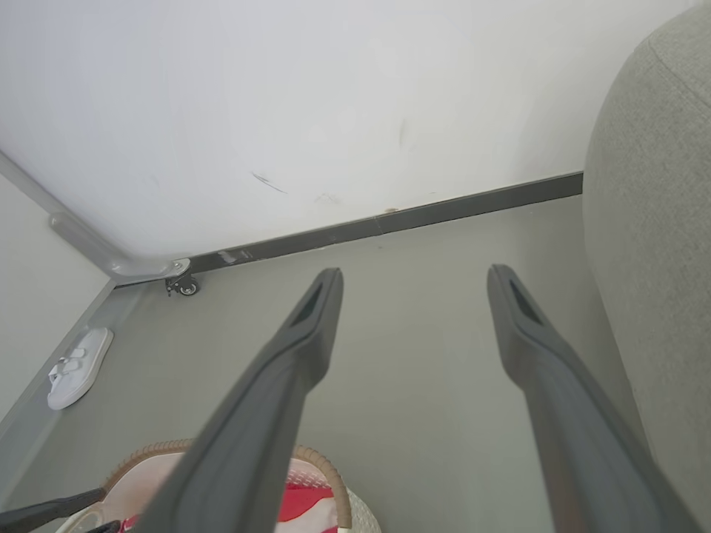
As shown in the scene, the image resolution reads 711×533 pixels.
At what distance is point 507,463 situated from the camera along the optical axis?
370 mm

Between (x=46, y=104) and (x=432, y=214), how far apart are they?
63.6 cm

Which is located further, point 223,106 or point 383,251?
point 383,251

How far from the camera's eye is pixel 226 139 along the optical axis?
596 mm

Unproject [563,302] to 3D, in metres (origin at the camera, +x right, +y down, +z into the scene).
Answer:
(0.272, 0.047, 0.455)

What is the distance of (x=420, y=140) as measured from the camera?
54.0cm

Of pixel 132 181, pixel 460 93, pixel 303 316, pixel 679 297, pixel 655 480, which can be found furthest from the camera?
pixel 132 181

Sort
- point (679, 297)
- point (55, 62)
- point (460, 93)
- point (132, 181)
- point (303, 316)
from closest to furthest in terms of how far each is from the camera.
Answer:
point (303, 316) < point (679, 297) < point (460, 93) < point (55, 62) < point (132, 181)

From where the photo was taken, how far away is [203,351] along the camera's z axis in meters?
0.684

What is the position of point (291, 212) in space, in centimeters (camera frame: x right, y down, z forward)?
(-11.6, -9.9, 69.3)

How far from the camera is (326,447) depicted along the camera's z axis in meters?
0.470

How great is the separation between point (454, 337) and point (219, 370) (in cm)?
39.5

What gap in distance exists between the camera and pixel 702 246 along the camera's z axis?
0.155 metres

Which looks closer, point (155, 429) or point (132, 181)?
point (155, 429)

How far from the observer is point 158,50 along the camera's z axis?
19.92 inches

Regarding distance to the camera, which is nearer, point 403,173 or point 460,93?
point 460,93

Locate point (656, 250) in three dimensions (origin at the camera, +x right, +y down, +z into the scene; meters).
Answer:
(0.173, -0.009, 0.192)

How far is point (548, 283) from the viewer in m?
0.481

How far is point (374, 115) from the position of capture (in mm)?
522

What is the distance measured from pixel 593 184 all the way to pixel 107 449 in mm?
783

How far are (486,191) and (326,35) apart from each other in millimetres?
328

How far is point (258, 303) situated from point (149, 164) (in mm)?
300

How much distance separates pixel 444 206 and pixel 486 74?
0.223 metres
